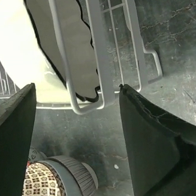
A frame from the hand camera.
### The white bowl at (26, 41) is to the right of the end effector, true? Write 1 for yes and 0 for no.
0

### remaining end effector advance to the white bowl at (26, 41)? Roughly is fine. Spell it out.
three centimetres

